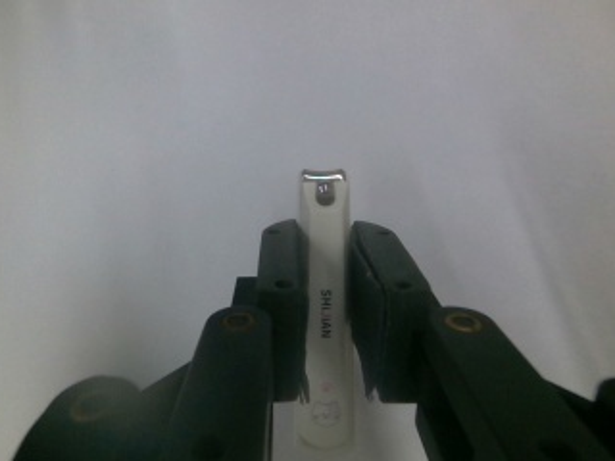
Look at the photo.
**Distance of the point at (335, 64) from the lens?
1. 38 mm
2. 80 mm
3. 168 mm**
3

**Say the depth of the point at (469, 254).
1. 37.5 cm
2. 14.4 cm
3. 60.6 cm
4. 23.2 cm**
2

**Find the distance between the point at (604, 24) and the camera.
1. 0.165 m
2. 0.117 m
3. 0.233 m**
1

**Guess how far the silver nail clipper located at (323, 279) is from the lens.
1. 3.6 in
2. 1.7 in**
1

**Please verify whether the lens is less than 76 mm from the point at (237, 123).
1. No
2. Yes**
1

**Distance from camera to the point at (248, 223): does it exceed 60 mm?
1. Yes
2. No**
1

